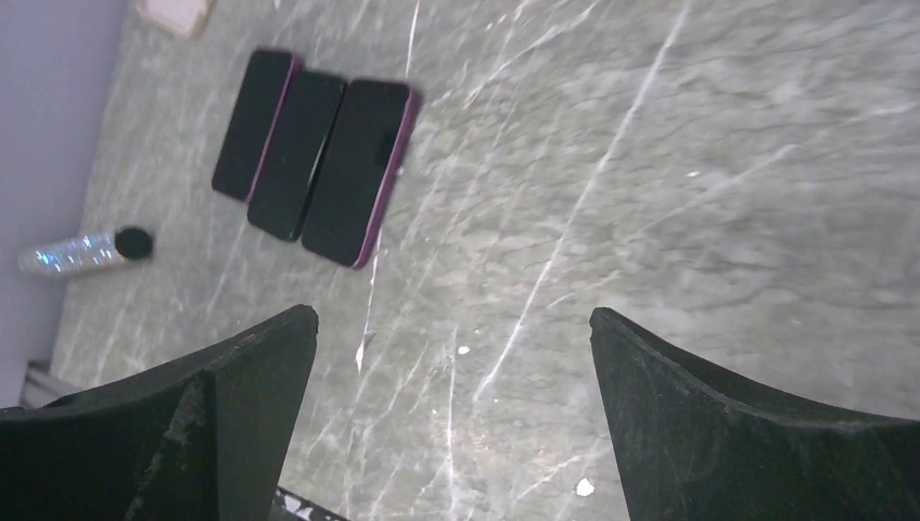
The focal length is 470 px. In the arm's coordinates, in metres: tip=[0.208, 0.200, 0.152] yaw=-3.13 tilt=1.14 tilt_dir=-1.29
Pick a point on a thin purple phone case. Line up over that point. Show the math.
Thin purple phone case: at (372, 230)
Spot straight below the gripper: (586, 333)
Error right in the picture: about -0.155 m
Error up in the picture: about 0.078 m
Picture right, in the arm's axes = (cos(yaw), sin(yaw)) = (cos(-3.13), sin(-3.13)) = (-1.000, -0.012)
Picture up, in the arm's axes = (-sin(yaw), cos(yaw)) = (0.012, -1.000)
Move = error right * picture right + error up * picture up = -0.155 * (-1.000, -0.012) + 0.078 * (0.012, -1.000) = (0.156, -0.076) m
New position = tip + move = (0.208, 0.200) + (0.156, -0.076) = (0.364, 0.124) m
Length of the move = sqrt(0.156^2 + (-0.076)^2) = 0.174 m
Lined up before moving (within 0.02 m)? 0.174 >= 0.02, so no
